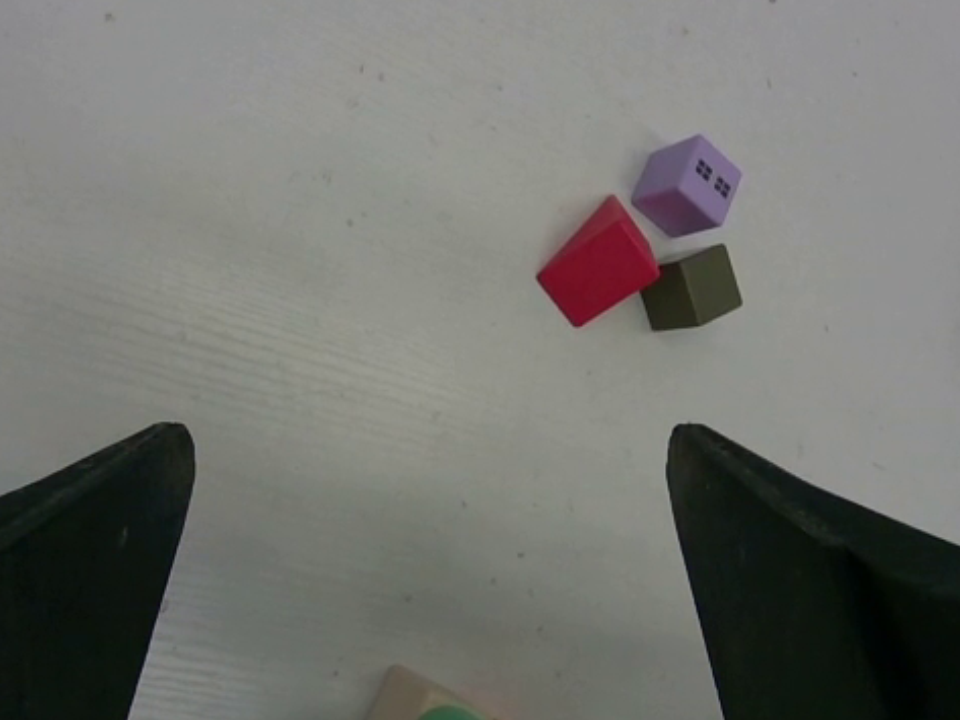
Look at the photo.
(1) Which direction, right or left from the camera's perspective, does the tan block at (x=408, y=696) travel if someone pushes it directly toward the red block at (x=603, y=262)?
(A) right
(B) left
Solution: A
(2) Sweeping a sheet leftward across the whole view, which ends up covered first: the tan block at (x=408, y=696) or the purple cube at (x=684, y=191)?
(A) the purple cube
(B) the tan block
Solution: A
(3) If the camera image were accidentally flipped horizontally twice, which side of the gripper would the purple cube at (x=684, y=191) be on, right or left?
(A) right
(B) left
Solution: A
